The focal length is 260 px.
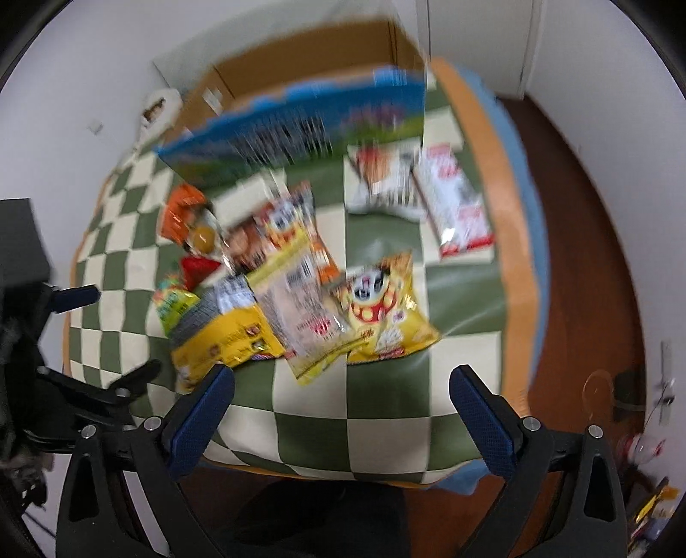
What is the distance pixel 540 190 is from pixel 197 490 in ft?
6.71

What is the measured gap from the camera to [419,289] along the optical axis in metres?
0.23

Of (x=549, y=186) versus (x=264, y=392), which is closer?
(x=264, y=392)

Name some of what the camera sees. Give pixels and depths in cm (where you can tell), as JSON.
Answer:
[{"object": "blue-and-green box", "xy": [300, 129], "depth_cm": 24.4}, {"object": "tablecloth", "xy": [386, 412], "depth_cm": 21.6}, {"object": "yellow-and-grey snack bag", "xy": [219, 331]}, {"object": "orange packet", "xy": [180, 210], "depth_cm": 29.0}]

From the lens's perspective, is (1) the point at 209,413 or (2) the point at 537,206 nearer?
(1) the point at 209,413

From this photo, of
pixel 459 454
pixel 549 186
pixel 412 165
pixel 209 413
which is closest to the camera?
pixel 209 413

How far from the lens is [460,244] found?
0.744ft

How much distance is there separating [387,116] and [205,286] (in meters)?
0.28

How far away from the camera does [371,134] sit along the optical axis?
254mm

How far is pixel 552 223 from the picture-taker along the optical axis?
0.83 metres

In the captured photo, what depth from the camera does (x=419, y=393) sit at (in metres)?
0.21

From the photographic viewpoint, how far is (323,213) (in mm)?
270

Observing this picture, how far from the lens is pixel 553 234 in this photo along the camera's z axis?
819mm

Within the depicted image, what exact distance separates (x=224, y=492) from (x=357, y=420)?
1.04m

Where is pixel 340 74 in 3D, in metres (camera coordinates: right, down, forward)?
(0.000, -0.387, 0.350)

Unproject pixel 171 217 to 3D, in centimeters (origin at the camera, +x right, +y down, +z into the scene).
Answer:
(-22.7, -10.0, 29.1)

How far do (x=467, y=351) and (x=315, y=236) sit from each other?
182 mm

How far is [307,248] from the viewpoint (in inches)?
9.94
